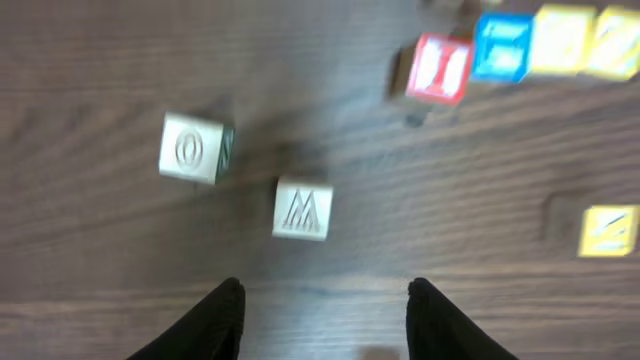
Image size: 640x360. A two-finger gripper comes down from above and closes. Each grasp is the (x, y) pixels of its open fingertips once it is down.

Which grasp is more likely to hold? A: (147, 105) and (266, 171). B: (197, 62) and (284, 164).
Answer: A

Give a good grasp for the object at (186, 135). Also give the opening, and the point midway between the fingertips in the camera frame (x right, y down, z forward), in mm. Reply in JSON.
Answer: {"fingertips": [[160, 136], [249, 156]], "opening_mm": 53, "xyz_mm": [-69, -20, 192]}

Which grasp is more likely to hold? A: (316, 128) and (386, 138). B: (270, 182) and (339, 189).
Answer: B

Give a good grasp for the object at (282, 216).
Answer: [[260, 195], [344, 205]]

